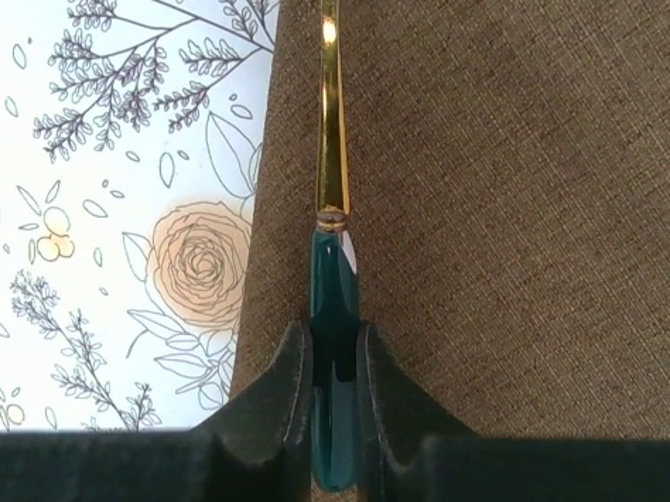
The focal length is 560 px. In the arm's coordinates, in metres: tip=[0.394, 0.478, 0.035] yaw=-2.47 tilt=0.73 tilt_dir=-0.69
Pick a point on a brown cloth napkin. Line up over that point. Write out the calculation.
Brown cloth napkin: pixel (571, 88)
Spot straight below the gripper: (338, 335)
Error right in the picture ≈ 0.058 m
Error up in the picture ≈ 0.064 m
Picture right, in the arm's axes = (cos(yaw), sin(yaw)) = (cos(-2.47), sin(-2.47)) = (-0.783, -0.622)
Picture up, in the arm's axes = (-sin(yaw), cos(yaw)) = (0.622, -0.783)
Move = error right × picture right + error up × picture up = 0.058 × (-0.783, -0.622) + 0.064 × (0.622, -0.783) = (-0.006, -0.086) m
Goal = tip + move = (0.394, 0.478) + (-0.006, -0.086) = (0.388, 0.392) m
Length of the move = √((-0.006)² + (-0.086)²) = 0.086 m
Lined up before the move (within 0.02 m)? 0.086 ≥ 0.02, so no
